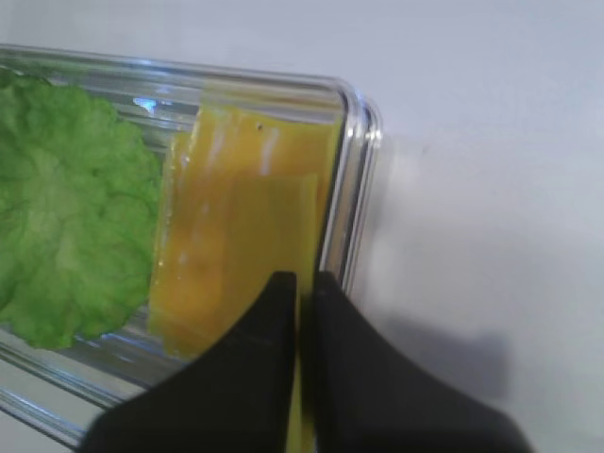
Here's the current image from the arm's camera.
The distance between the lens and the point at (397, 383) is 0.07 m.
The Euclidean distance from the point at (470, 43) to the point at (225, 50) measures 0.11 m.
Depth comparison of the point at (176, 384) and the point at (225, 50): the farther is the point at (225, 50).
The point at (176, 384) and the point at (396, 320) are 0.13 m apart.
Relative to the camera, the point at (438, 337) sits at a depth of 0.18 m.
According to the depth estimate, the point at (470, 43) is 0.17 m from the camera.
